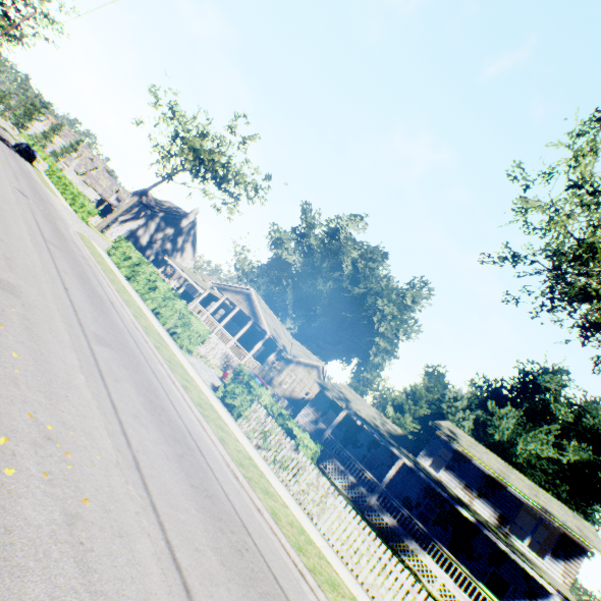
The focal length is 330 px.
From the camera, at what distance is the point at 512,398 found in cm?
4383

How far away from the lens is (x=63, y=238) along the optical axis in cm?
1706

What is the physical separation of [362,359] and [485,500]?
44294 millimetres

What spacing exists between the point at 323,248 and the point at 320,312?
14.4 meters

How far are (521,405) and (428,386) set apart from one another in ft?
37.0

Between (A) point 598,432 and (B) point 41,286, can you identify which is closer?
(B) point 41,286

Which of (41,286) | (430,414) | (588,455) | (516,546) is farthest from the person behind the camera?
(430,414)

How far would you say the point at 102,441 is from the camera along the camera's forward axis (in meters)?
5.40

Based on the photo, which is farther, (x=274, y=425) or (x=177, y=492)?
(x=274, y=425)

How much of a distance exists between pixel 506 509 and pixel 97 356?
27.2 m

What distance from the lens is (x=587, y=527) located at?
23.3 m

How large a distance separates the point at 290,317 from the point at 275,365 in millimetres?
35050

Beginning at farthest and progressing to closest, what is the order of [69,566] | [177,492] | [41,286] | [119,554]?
1. [41,286]
2. [177,492]
3. [119,554]
4. [69,566]

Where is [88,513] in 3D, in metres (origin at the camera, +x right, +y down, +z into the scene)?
(-2.60, 2.60, 3.99)

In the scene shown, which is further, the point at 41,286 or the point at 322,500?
the point at 322,500

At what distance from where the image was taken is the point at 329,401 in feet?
102

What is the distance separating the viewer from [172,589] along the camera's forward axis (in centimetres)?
411

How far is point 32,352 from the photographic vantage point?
5860 millimetres

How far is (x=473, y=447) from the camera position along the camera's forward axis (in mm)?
26327

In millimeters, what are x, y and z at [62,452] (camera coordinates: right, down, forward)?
(-3273, 2085, 4472)

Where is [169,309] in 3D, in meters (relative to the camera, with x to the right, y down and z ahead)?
(-7.77, 0.48, 19.17)

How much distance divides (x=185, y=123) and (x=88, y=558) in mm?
49460

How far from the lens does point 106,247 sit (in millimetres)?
30471
